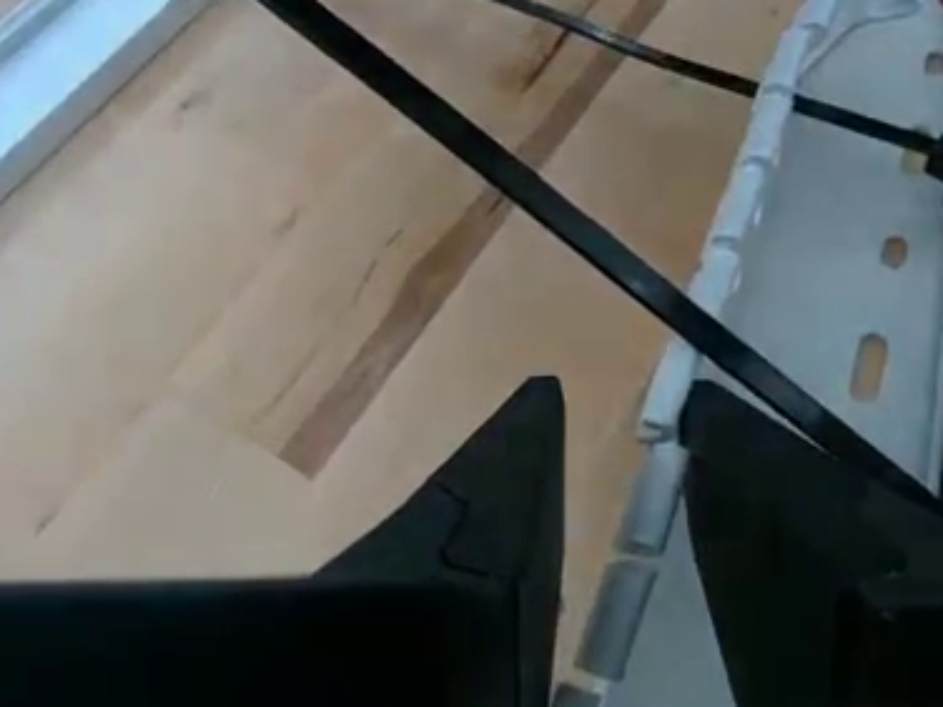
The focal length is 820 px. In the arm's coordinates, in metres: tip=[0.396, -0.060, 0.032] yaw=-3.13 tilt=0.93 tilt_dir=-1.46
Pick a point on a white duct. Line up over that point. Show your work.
White duct: pixel (846, 269)
Spot straight below the gripper: (643, 504)
Gap right in the picture ≈ 0.040 m
Gap up in the picture ≈ 0.041 m
Picture right, in the arm's axes = (cos(yaw), sin(yaw)) = (cos(-3.13), sin(-3.13)) = (-1.000, -0.012)
Picture up, in the arm's axes = (-sin(yaw), cos(yaw)) = (0.012, -1.000)
Move = gap right × picture right + gap up × picture up = 0.040 × (-1.000, -0.012) + 0.041 × (0.012, -1.000) = (-0.040, -0.041) m
New position = tip + move = (0.396, -0.060) + (-0.040, -0.041) = (0.356, -0.101) m
Distance to move = √((-0.040)² + (-0.041)²) = 0.057 m
Lined up to begin with (within 0.02 m)? 0.057 ≥ 0.02, so no
